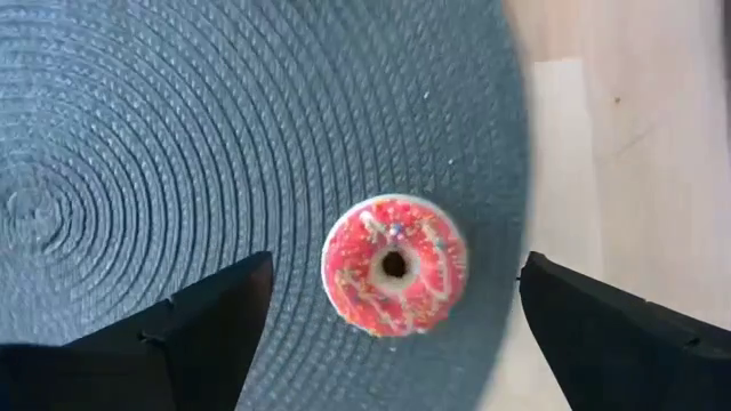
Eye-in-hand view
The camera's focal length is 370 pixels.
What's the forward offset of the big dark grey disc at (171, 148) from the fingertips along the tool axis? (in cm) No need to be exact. 4 cm.
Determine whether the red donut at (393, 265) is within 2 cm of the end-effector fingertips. Yes.
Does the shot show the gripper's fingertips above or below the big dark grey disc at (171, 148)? Below.
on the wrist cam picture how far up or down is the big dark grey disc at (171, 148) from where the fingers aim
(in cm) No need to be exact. 3 cm up.
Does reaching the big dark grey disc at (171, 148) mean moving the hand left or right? Left.
